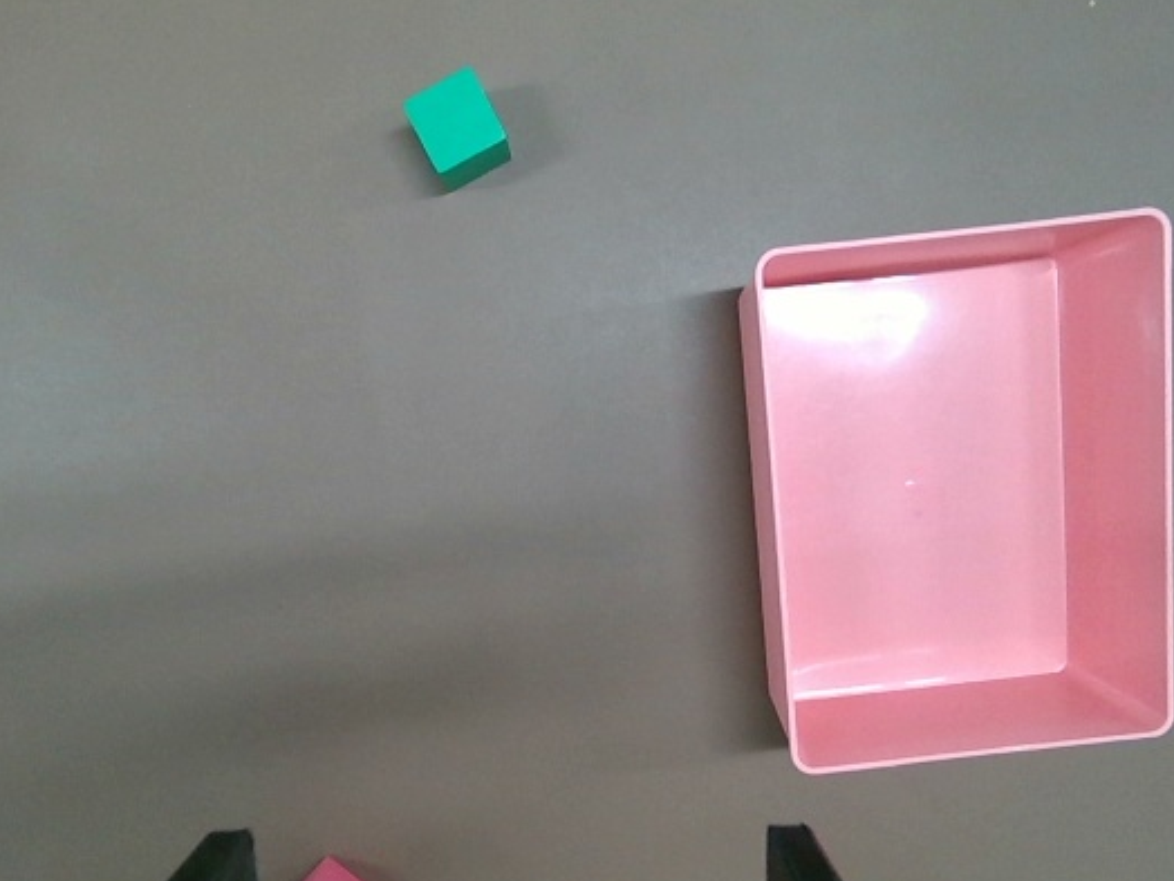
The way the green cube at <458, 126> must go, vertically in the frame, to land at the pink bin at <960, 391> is down.
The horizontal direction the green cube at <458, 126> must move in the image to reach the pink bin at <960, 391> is right.
